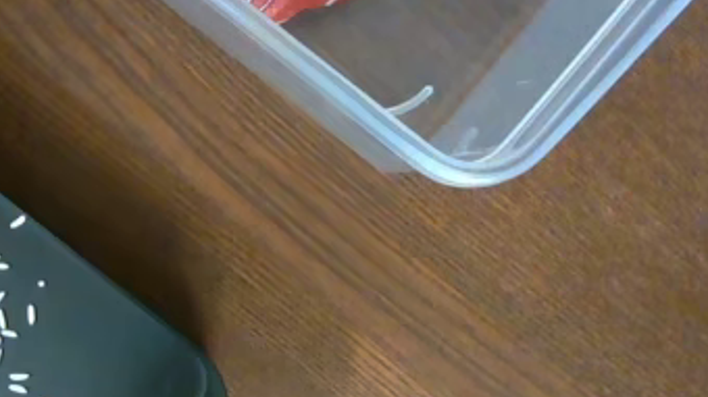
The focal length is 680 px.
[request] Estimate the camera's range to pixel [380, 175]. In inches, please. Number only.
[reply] 9.9
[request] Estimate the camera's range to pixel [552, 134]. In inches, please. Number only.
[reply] 6.3
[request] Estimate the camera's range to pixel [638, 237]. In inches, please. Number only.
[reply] 10.4
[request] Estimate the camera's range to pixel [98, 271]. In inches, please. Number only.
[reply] 9.0
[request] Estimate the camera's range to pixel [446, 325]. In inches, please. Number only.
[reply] 9.9
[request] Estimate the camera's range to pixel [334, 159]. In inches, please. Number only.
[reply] 9.8
